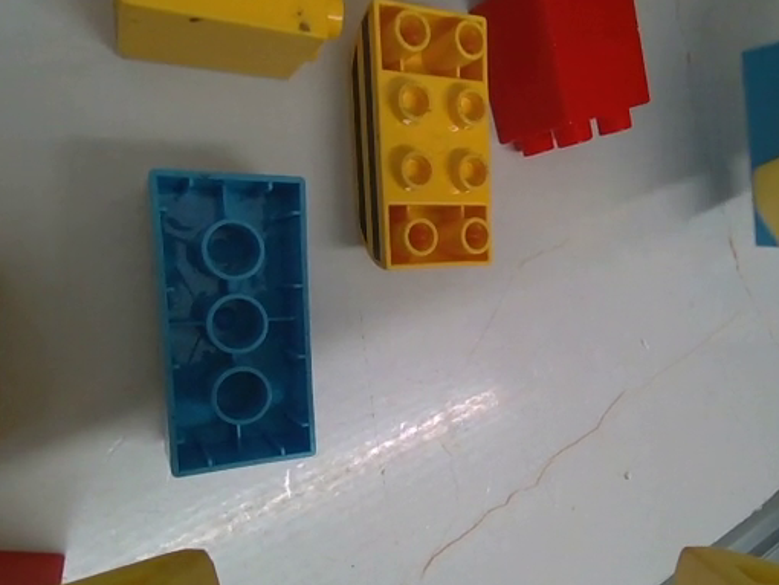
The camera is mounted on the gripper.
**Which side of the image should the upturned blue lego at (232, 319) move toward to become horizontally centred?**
right

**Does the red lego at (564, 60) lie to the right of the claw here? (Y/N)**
Y

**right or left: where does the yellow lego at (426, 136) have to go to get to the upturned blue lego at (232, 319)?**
left

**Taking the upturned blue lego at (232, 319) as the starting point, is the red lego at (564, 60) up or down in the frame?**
up

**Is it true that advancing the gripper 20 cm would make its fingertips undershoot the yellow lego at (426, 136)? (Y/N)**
N

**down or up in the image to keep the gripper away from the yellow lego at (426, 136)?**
down

